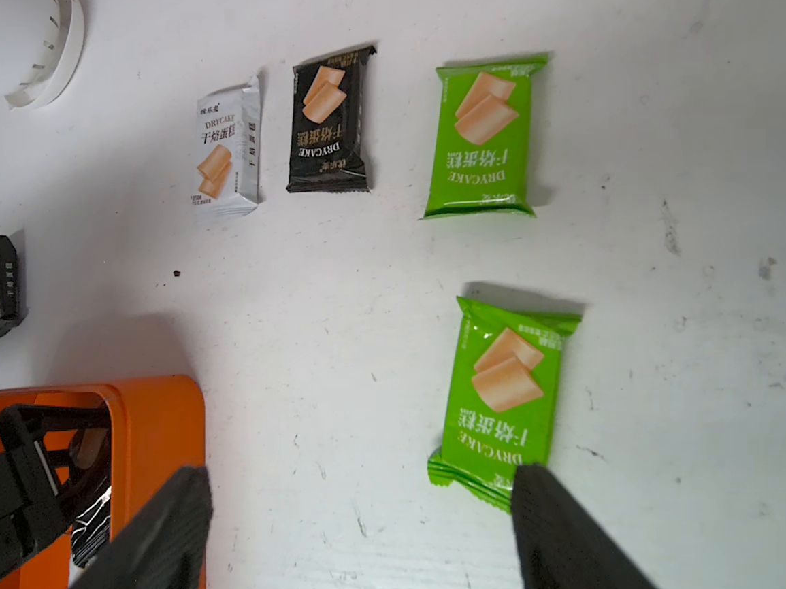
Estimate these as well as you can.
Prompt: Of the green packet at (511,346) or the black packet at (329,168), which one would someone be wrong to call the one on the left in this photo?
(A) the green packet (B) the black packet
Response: (A) the green packet

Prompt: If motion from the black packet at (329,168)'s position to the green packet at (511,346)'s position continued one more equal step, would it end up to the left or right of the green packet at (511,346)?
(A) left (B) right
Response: (B) right

